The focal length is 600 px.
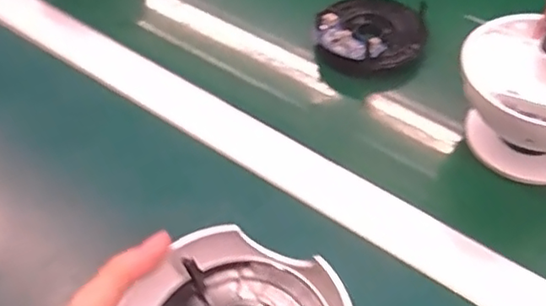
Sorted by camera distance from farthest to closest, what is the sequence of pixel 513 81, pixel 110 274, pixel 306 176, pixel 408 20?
pixel 408 20, pixel 306 176, pixel 513 81, pixel 110 274

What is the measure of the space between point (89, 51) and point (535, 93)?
0.40 metres

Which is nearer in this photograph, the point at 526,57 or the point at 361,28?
the point at 526,57

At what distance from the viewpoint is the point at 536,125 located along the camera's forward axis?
379 millimetres

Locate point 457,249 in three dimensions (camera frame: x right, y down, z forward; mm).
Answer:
(126, 65, 401)

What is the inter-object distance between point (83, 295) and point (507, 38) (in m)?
0.34

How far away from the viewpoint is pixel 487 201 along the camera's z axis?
504mm

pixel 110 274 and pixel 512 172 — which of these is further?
pixel 512 172

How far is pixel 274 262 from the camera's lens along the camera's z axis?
32.5 cm

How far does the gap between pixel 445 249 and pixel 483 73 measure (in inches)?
4.94

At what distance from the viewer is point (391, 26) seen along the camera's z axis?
21.23 inches

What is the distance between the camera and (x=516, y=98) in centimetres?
39.3

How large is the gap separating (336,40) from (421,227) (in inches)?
7.30

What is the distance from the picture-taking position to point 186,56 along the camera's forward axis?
0.69 meters

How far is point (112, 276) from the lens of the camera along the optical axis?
0.962ft

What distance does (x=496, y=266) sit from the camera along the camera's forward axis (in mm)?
391

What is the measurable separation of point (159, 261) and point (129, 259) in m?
0.02

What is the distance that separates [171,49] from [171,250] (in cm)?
41.9

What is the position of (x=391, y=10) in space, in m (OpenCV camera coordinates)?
(0.113, -0.135, 0.551)

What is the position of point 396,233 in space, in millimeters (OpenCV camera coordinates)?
(85, 56, 410)

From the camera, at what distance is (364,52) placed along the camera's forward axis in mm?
498

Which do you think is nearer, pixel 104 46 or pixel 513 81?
pixel 513 81

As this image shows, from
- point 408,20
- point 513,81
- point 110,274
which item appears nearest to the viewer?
point 110,274
